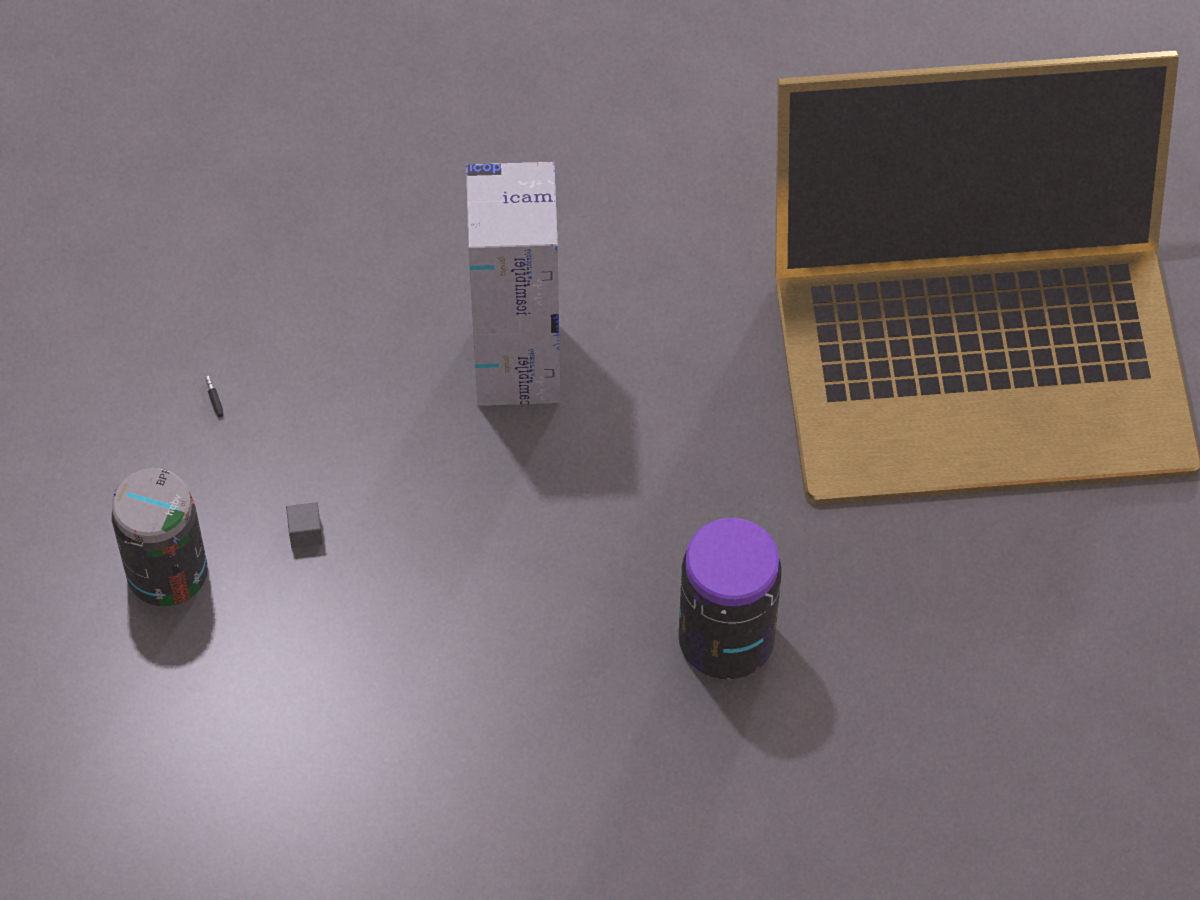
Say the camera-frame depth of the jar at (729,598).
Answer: 2.41 meters
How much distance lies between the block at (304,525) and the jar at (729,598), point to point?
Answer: 0.36 meters
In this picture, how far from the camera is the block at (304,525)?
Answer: 2.57 meters
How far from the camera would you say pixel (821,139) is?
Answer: 2.61 meters
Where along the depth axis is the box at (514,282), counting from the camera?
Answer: 2.50 meters
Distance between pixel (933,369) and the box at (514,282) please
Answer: 0.37 meters
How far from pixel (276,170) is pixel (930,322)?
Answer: 0.57 meters
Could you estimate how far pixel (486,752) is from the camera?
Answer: 2.49 meters
